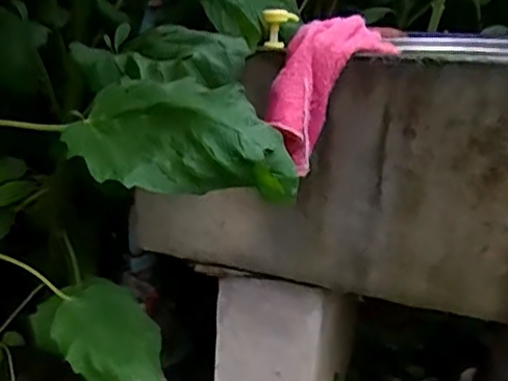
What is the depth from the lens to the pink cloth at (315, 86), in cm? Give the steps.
Edge pixels: (393, 44), (297, 172)
True span across the line of sight ≈ 15.8 cm
Span in the image = √((393 - 297)² + (172 - 44)²) = 160 px
Focal length ≈ 610 px
Depth = focal length × true span / span in the image = 610 × 15.8 / 160 = 60.2 cm
